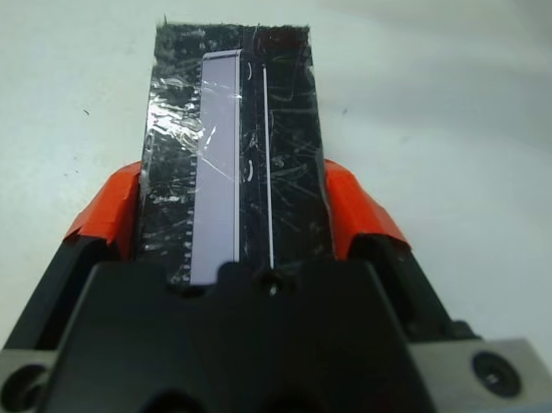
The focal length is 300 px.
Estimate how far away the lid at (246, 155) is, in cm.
10.6
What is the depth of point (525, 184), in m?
0.148
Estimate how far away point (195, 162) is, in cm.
10.5
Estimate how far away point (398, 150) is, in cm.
14.8
